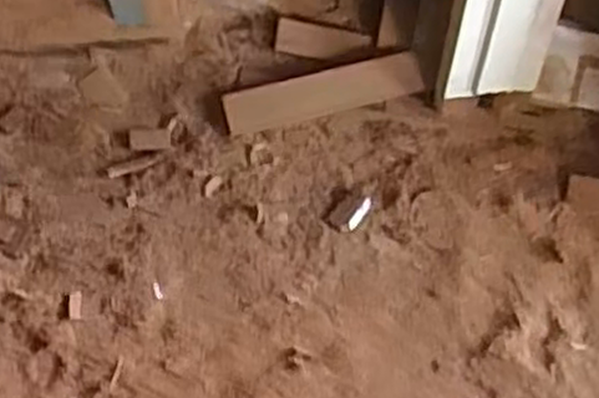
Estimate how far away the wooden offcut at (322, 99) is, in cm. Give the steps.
Edge pixels: (225, 119), (420, 70)
Physical span: about 32.9 cm
Span in the image = sqrt((420 - 225)^2 + (119 - 70)^2) = 201 px
Focal length: about 910 px
Depth = focal length * physical span / span in the image = 910 * 32.9 / 201 = 149.0 cm
